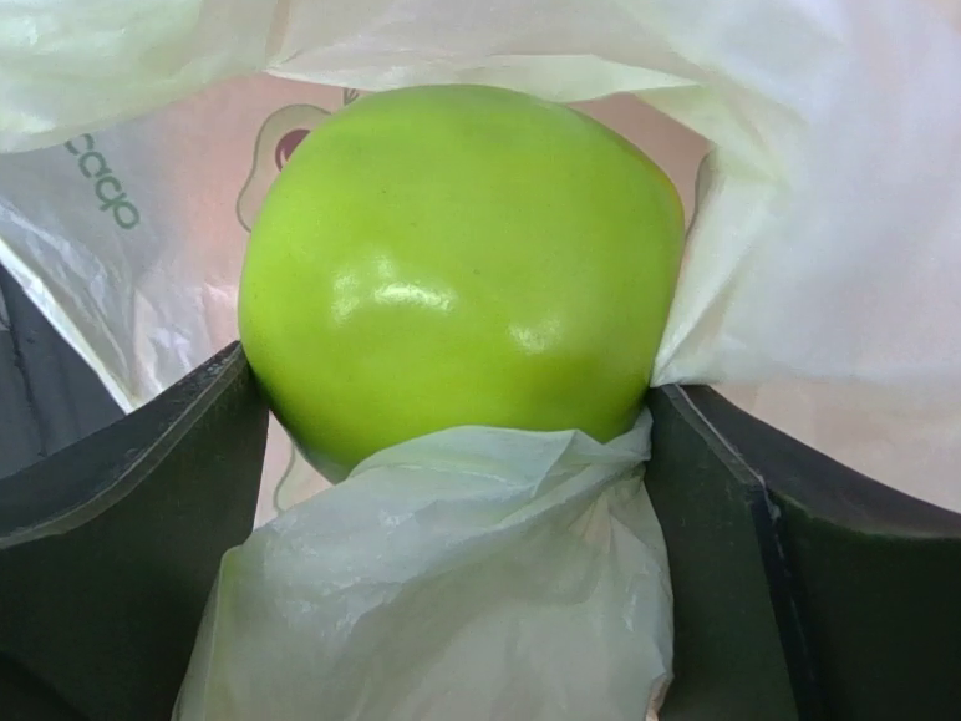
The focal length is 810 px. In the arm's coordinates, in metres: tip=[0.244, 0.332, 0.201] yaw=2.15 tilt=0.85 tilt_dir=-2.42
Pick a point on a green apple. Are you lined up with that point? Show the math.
Green apple: at (462, 270)
Where the gripper would land if lowered vertically: (436, 362)
Gap right in the picture ≈ 0.010 m
Gap up in the picture ≈ 0.019 m
Picture right, in the arm's axes = (cos(yaw), sin(yaw)) = (cos(2.15), sin(2.15)) = (-0.547, 0.837)
Picture up, in the arm's axes = (-sin(yaw), cos(yaw)) = (-0.837, -0.547)
Move = gap right * picture right + gap up * picture up = 0.010 * (-0.547, 0.837) + 0.019 * (-0.837, -0.547) = (-0.021, -0.002) m
New position = tip + move = (0.244, 0.332) + (-0.021, -0.002) = (0.223, 0.330) m
Distance to move = sqrt((-0.021)^2 + (-0.002)^2) = 0.021 m
Lined up (within 0.02 m)? 0.021 >= 0.02, so no
